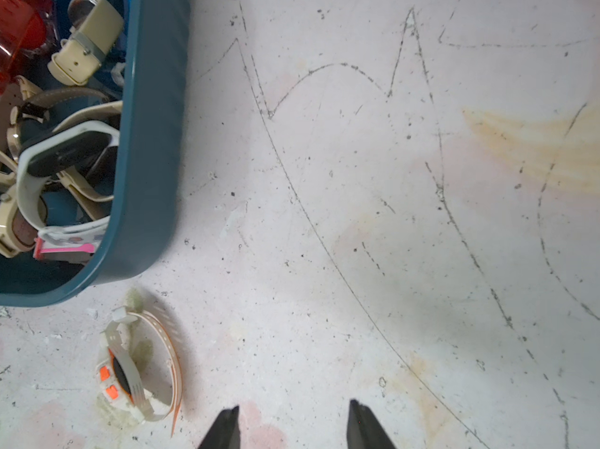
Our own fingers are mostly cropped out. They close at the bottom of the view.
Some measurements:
The forward offset of the cream strap at (123, 317) from the gripper's fingertips along the gripper's pointing direction is 0.089 metres.
The cream strap at (123, 317) lies to the gripper's left.
